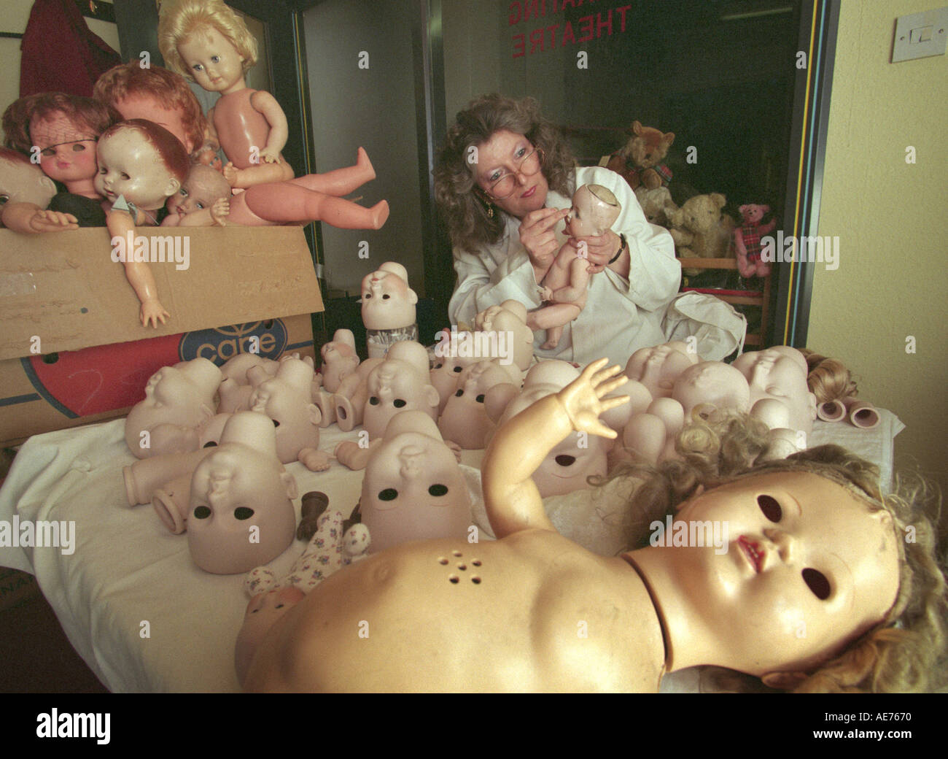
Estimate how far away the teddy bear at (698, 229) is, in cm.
207.0
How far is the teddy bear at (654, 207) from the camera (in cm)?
222.3
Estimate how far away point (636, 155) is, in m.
2.207
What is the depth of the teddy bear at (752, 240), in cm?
190.1
